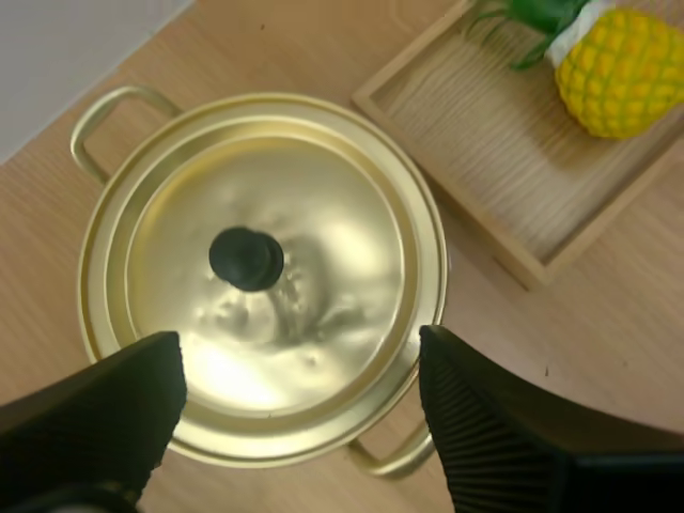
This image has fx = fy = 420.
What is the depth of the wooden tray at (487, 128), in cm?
25.2
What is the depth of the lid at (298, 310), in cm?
19.3
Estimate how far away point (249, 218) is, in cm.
19.2
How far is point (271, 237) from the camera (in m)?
0.180
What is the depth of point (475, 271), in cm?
25.5
